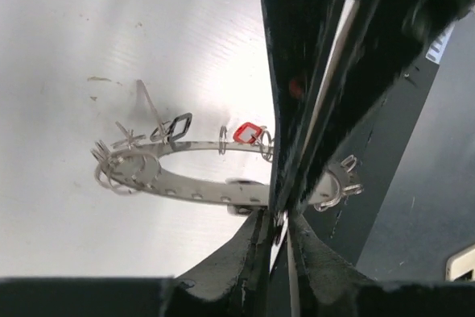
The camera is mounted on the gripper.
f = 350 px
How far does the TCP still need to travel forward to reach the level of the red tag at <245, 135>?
18.1 centimeters
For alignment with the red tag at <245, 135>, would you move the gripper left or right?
left
